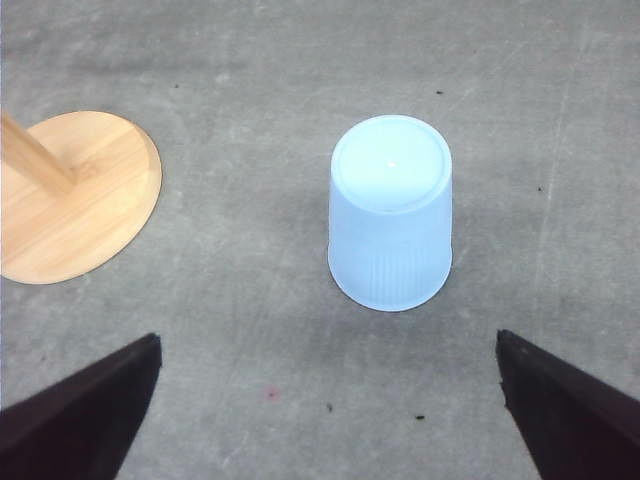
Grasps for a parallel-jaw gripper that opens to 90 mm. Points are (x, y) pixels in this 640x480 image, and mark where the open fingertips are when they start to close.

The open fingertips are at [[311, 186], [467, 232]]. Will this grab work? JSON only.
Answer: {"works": true}

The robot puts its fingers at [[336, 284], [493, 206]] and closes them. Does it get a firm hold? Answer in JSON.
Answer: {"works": false, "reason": "slips"}

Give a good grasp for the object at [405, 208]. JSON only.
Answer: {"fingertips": [[312, 206], [466, 211]]}

